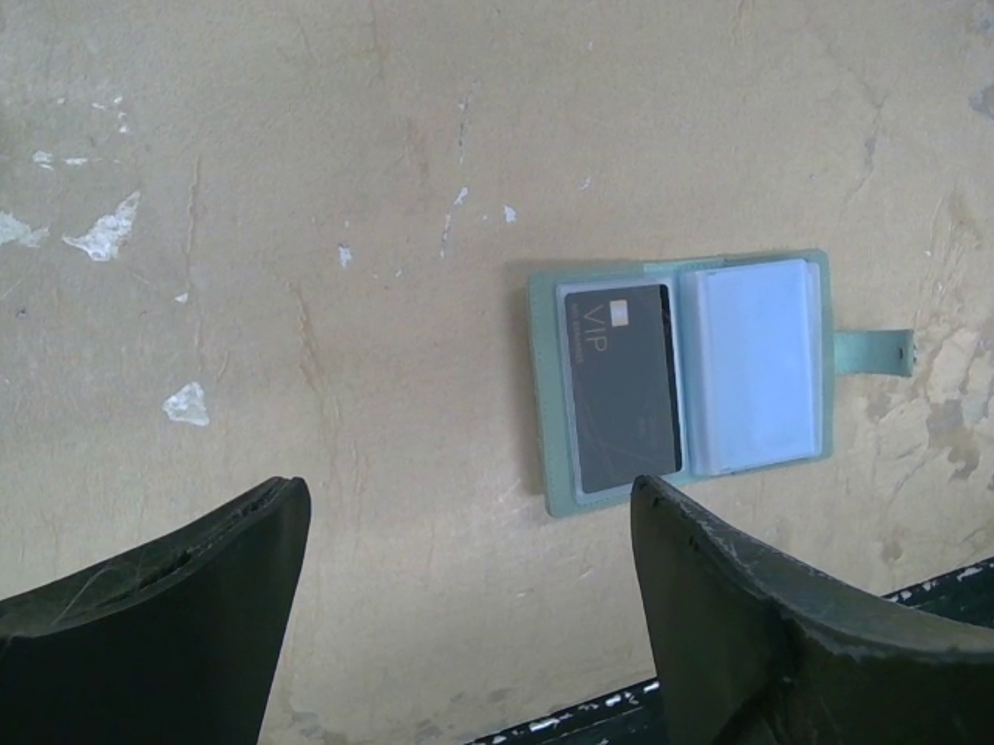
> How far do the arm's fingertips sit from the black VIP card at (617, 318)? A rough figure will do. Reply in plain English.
Roughly 6 inches.
